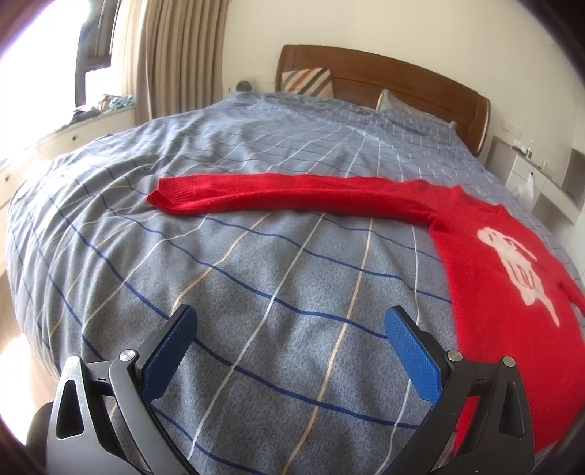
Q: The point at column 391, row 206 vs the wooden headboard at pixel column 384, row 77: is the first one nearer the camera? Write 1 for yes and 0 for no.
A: 1
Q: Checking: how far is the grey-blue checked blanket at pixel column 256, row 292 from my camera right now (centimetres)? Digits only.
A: 13.9
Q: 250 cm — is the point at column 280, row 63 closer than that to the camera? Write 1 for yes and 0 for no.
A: 1
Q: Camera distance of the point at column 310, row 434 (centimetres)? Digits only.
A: 8.1
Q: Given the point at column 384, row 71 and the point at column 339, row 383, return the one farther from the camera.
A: point at column 384, row 71
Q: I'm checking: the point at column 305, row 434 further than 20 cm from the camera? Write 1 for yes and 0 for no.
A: 0
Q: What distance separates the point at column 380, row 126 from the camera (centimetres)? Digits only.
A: 98.6
